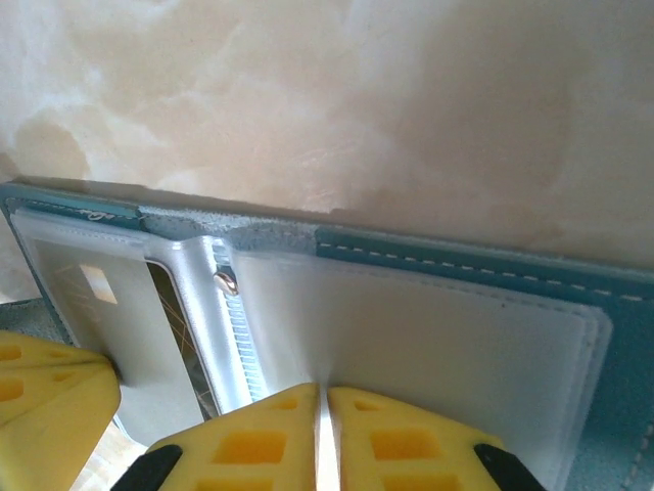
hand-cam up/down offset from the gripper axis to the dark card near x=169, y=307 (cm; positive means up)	1.8
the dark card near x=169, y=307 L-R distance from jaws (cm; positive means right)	-3.9
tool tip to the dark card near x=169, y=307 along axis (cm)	1.3
